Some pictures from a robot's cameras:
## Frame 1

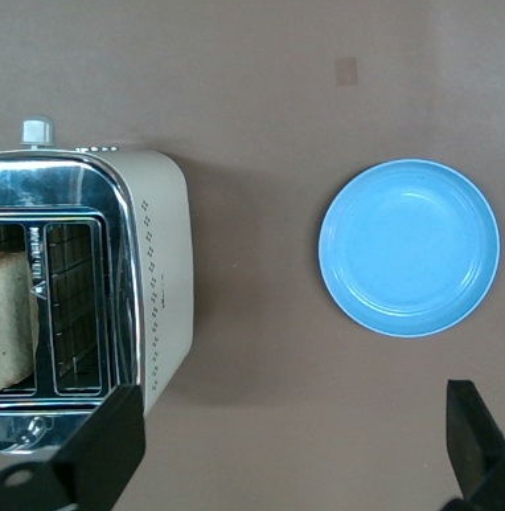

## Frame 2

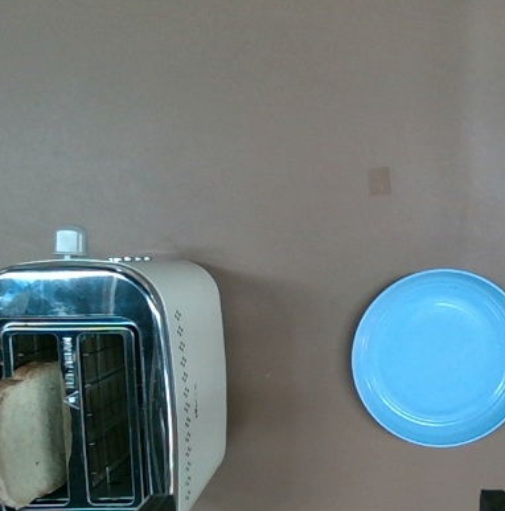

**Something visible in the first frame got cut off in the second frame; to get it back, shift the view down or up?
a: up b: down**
b

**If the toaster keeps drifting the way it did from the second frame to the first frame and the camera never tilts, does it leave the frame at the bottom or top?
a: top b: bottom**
a

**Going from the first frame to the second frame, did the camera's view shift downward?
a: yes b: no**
b

